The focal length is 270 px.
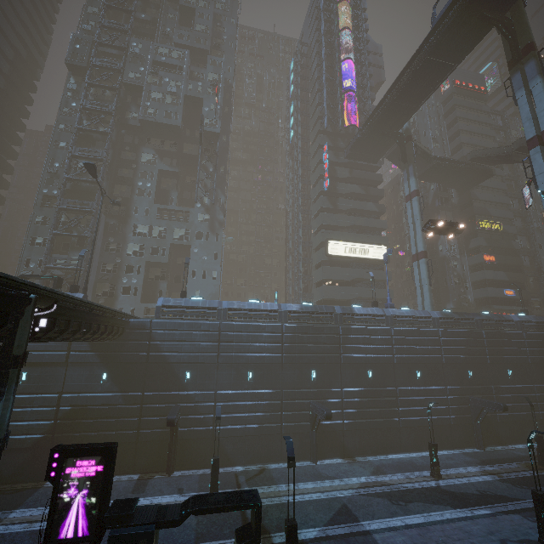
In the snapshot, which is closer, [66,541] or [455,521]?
[66,541]

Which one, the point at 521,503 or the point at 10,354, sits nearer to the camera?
the point at 10,354

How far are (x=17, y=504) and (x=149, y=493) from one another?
7.83m

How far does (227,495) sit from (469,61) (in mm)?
114244

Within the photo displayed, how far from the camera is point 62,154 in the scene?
131 feet

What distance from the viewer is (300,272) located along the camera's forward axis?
148 ft

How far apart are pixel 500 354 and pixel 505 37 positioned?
108 feet

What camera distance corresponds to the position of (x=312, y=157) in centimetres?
5081

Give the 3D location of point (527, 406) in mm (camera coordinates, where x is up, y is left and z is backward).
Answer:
(-15092, -28612, -30469)

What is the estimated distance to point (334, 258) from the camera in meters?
42.6

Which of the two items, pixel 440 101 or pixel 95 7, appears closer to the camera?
pixel 95 7

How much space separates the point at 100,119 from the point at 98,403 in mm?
38860

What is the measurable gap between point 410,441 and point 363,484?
30.8ft

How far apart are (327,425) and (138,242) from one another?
3369cm

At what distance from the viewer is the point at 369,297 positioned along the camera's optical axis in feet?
140

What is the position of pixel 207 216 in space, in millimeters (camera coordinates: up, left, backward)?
(8718, 10049, -42594)

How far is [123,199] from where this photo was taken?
40219 millimetres

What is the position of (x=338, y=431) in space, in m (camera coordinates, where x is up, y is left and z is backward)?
(-14.97, -6.27, -25.55)

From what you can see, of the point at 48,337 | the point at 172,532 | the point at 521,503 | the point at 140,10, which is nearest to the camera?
the point at 48,337

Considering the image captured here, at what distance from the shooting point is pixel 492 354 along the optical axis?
31109 mm

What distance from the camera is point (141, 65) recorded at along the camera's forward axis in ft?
140

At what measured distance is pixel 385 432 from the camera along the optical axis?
26500 millimetres

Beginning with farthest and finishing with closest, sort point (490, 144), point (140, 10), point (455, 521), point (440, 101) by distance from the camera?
point (440, 101)
point (490, 144)
point (140, 10)
point (455, 521)
